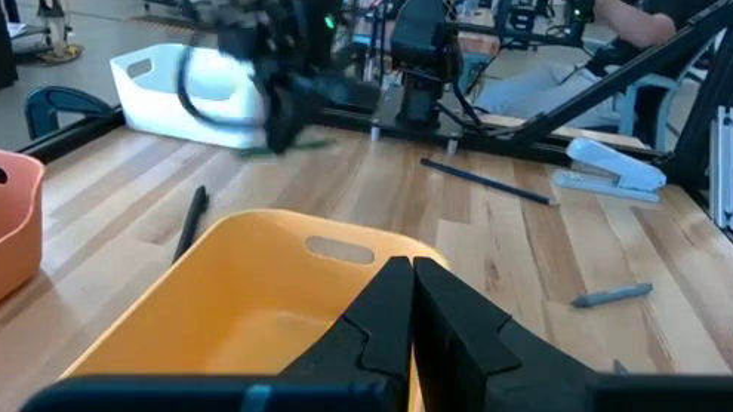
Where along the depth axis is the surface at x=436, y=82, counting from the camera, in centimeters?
about 63 cm
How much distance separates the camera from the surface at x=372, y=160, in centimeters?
about 59 cm
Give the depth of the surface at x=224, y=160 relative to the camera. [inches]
about 22 in
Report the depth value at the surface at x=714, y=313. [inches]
about 15 in
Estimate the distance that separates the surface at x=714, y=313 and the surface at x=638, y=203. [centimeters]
about 20 cm
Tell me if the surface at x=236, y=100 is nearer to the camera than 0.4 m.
no
